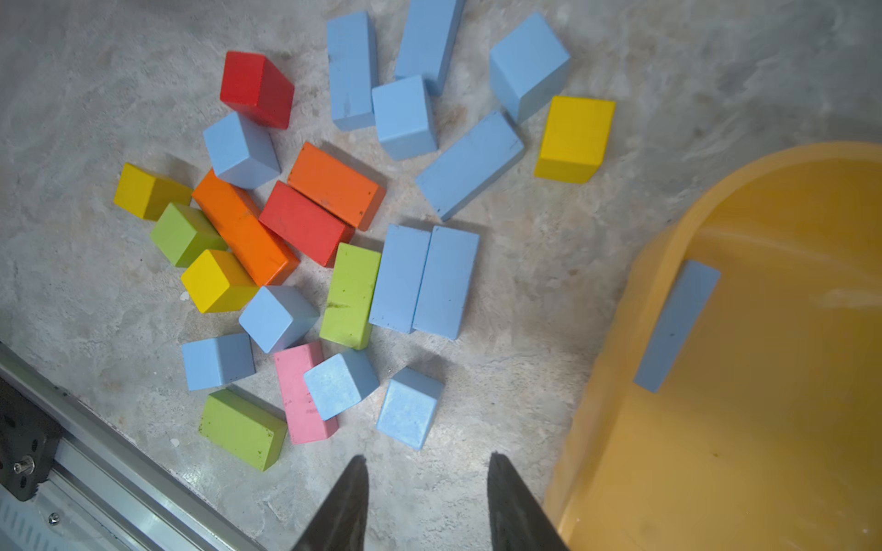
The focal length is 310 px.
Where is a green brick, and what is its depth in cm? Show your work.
Location: (350, 295)
Opposite edges: (329, 291), (372, 301)
Apparent span = sqrt((372 - 329)**2 + (301 - 291)**2) = 44 px
Real span ~ 3.0 cm
Distance from the camera = focal length * real span / apparent span = 310 * 3.0 / 44 = 21.1 cm
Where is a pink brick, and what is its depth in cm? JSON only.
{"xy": [297, 396], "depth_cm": 21.1}
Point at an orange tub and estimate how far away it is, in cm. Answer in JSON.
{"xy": [786, 453], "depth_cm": 15.8}
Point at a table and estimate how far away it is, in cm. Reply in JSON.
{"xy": [550, 334], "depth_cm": 18.8}
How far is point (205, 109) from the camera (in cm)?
24.7
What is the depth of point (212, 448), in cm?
24.5
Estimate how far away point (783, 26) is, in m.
0.162
